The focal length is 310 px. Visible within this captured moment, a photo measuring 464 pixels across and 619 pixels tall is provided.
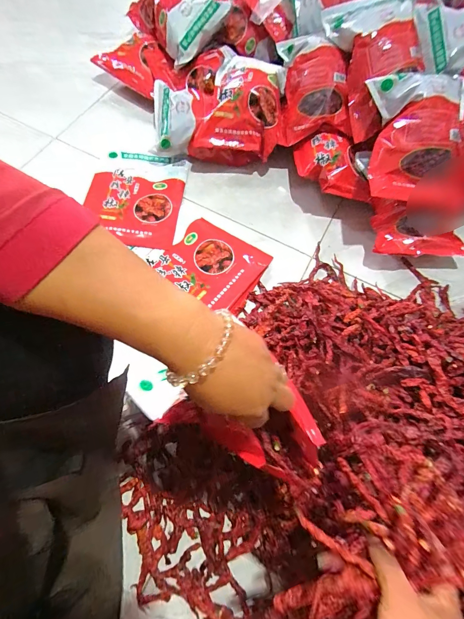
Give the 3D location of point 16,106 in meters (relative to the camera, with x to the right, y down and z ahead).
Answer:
(-0.690, -0.649, 1.002)

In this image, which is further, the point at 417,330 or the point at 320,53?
the point at 320,53

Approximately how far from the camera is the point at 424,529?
0.31 m

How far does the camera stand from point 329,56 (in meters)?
0.73

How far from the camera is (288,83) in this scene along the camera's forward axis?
31.72 inches

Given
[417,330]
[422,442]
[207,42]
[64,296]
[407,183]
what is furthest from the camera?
[207,42]

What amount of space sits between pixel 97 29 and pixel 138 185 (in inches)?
25.12

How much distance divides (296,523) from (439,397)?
1.017 feet

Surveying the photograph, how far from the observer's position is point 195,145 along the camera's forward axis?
0.82m

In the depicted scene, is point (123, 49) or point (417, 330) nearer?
point (417, 330)

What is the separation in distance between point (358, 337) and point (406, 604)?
39.1 centimetres

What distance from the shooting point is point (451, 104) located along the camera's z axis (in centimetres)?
64.0

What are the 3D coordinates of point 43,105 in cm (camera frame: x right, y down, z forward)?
(-60.5, -65.3, 100.4)

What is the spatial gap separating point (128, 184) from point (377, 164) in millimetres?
606

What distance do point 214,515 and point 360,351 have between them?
386 millimetres

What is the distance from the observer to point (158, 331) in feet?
0.72

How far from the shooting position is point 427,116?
24.57 inches

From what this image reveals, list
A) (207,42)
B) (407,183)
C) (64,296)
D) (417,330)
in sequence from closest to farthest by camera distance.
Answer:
(64,296), (417,330), (407,183), (207,42)

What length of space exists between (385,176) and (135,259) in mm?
635

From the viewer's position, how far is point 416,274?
0.76 meters

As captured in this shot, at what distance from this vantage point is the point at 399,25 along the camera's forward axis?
674mm

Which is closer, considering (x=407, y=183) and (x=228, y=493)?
(x=228, y=493)

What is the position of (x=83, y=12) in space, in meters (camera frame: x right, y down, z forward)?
(-0.472, -0.940, 0.991)
